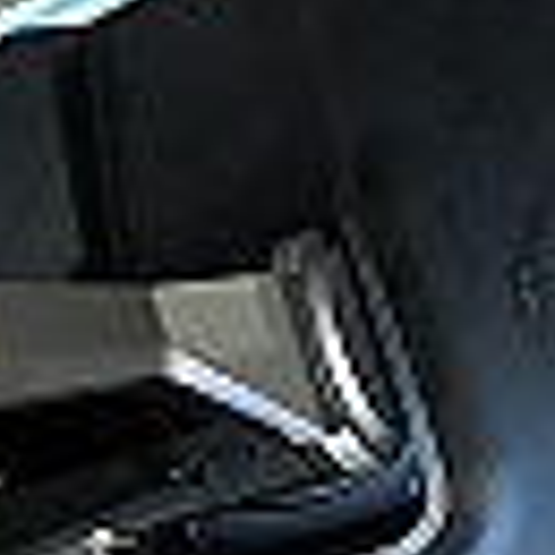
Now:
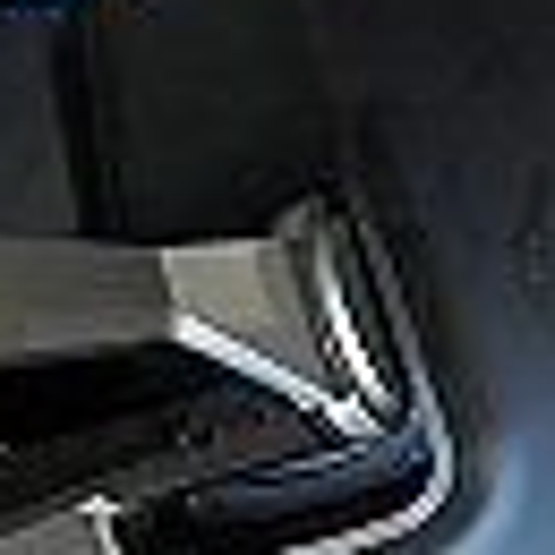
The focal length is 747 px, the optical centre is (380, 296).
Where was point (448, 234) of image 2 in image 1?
[443, 267]
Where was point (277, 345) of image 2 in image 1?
[268, 379]
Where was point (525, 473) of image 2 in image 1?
[519, 507]
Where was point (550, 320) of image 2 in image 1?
[544, 352]
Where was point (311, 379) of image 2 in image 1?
[303, 414]
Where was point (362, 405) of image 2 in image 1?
[355, 435]
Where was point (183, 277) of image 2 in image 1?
[175, 315]
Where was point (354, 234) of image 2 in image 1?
[349, 268]
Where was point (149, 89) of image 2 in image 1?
[151, 119]
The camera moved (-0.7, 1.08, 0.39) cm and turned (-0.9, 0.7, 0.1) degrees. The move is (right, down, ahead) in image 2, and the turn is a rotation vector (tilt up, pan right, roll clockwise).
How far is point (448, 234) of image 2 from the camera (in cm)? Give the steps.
Match in image 1: (443, 267)
Lens distortion: small
With the camera's turn undone = (443, 267) rotated by (0.9, -0.7, -0.1) degrees = (434, 255)
Disparity in y = 255 − 234 = 21 px
Pixels from centre = 255 − 296 = -41 px
Depth = (focal length × move down − pixels from centre × move ahead) / disparity = (747 × 1.08 − (-41) × 0.39) / 21 = (806.76 − (-15.99)) / 21 = 822.75 / 21 = 39.2 cm
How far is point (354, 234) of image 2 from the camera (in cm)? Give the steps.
Match in image 1: (349, 268)
Lens distortion: small
With the camera's turn undone = (349, 268) rotated by (0.9, -0.7, -0.1) degrees = (340, 256)
Disparity in y = 256 − 234 = 22 px
Pixels from centre = 256 − 296 = -40 px
Depth = (focal length × move down − pixels from centre × move ahead) / disparity = (747 × 1.08 − (-40) × 0.39) / 22 = (806.76 − (-15.6)) / 22 = 822.36 / 22 = 37.4 cm
